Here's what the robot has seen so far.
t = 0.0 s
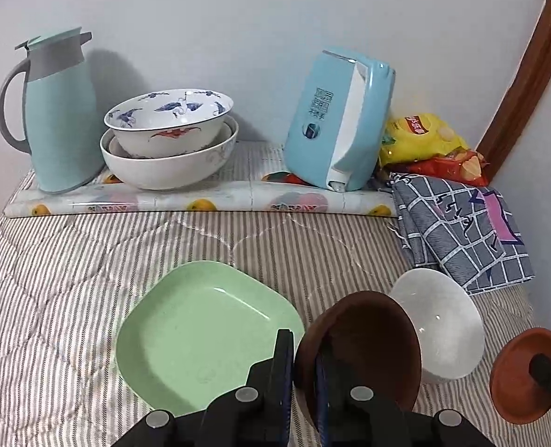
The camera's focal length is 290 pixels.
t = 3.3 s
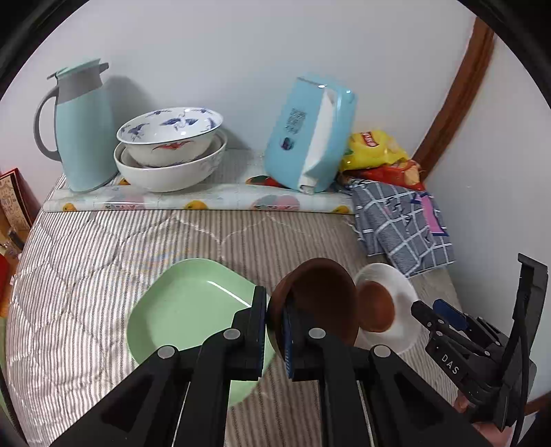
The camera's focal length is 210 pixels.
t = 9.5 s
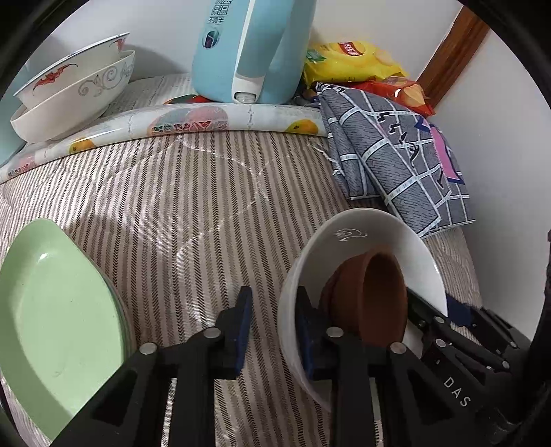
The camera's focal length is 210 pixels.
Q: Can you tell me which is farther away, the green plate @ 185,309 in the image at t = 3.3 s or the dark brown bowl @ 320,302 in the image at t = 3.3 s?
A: The green plate.
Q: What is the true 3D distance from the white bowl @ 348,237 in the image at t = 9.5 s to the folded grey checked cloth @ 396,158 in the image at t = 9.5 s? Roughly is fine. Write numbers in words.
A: Four inches.
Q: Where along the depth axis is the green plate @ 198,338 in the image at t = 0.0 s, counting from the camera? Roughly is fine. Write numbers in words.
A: Nine inches.
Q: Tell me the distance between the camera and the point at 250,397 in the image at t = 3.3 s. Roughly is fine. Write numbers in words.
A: Seven inches.
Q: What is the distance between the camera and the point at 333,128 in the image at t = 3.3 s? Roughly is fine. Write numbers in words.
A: Nine inches.
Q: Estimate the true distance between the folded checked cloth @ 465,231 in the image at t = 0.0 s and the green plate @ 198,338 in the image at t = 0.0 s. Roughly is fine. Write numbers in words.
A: Fifteen inches.
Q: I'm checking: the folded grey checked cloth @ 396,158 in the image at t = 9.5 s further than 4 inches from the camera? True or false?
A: True.
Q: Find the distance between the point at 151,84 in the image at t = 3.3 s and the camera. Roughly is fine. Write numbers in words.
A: Eleven inches.
